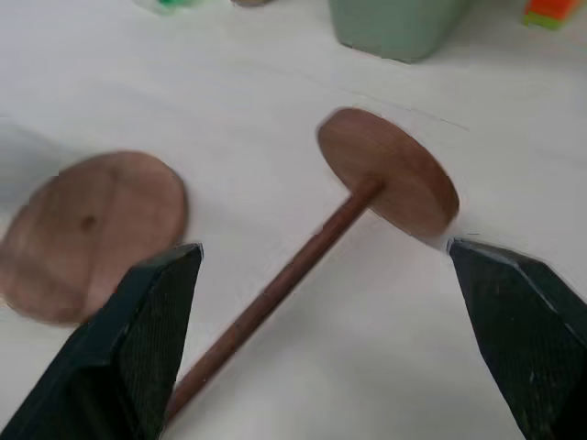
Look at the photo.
The spot at pixel (129, 167) and the spot at pixel (179, 195): distance? Give it in centimeters.

roughly 5.7 centimetres

Check whether the distance from the camera to the spot at pixel (207, 201) is below 12 centimetres. Yes or no?

no

The spot at pixel (33, 210) and the spot at pixel (405, 188): which one is nearer to the camera?

the spot at pixel (405, 188)

Is the spot at pixel (456, 261) nearer to the point the photo was taken from than the spot at pixel (179, 195)? Yes or no?

yes

Guess how far the spot at pixel (129, 167) is from the lens. Give it in centimeters.

roughly 28.9 centimetres

Estimate depth: the spot at pixel (192, 290). Give it in centimeters.

roughly 9.6 centimetres

Can you measure the spot at pixel (405, 188) to the spot at pixel (192, 290)? Give it in centimeters.

roughly 12.7 centimetres

Between the spot at pixel (456, 261) and the spot at pixel (33, 210), what's the distance? Give it in centimeters.

roughly 30.4 centimetres

